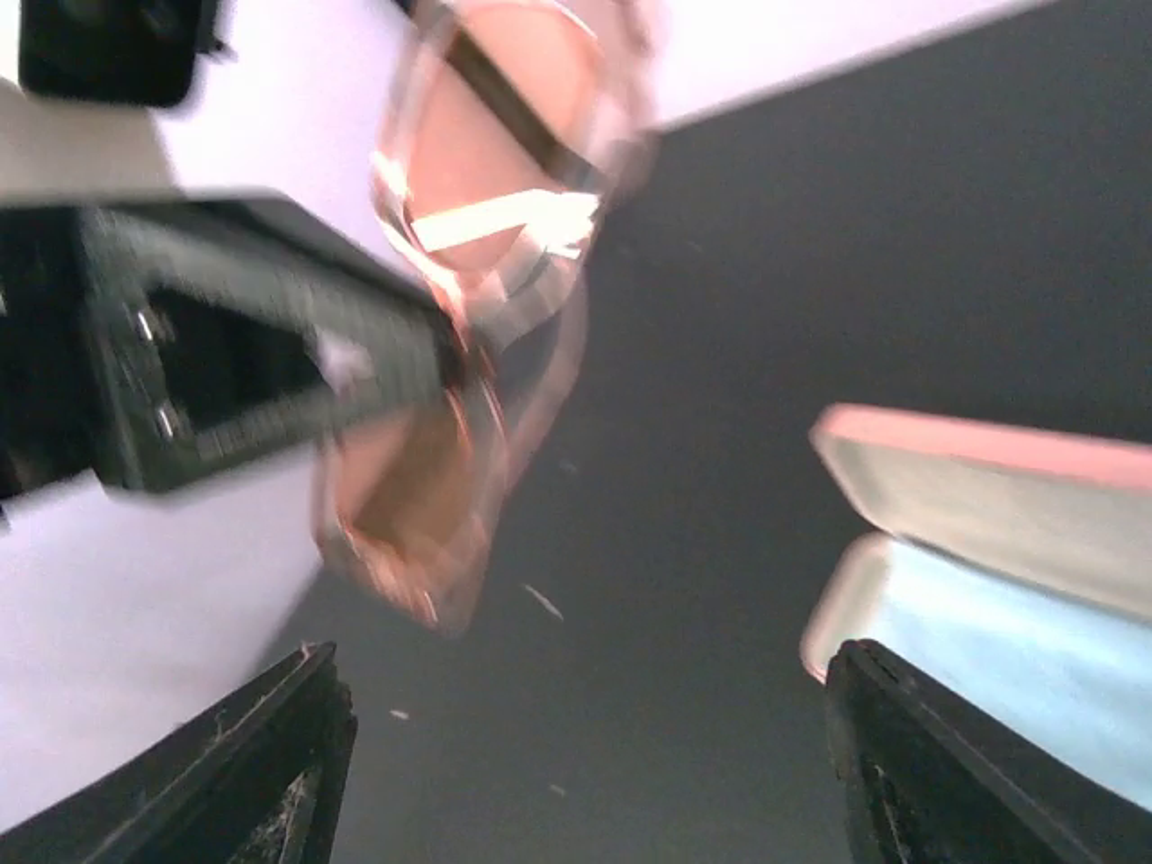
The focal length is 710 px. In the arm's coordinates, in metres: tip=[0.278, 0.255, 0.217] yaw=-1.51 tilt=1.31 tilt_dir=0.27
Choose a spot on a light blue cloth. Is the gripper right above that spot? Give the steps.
Light blue cloth: pixel (1057, 666)
Spot straight below the gripper: below the image
Gap right in the image ≈ 0.042 m
Gap up in the image ≈ 0.072 m
Image right, in the arm's axes = (cos(yaw), sin(yaw)) = (cos(-1.51), sin(-1.51)) = (0.061, -0.998)
Image up, in the arm's axes = (-sin(yaw), cos(yaw)) = (0.998, 0.061)
Move = gap right × image right + gap up × image up = 0.042 × (0.061, -0.998) + 0.072 × (0.998, 0.061) = (0.074, -0.038) m
Goal = tip + move = (0.278, 0.255) + (0.074, -0.038) = (0.352, 0.217) m
Distance to move = √(0.074² + (-0.038)²) = 0.083 m
Lined up (within 0.02 m)? 0.083 ≥ 0.02, so no
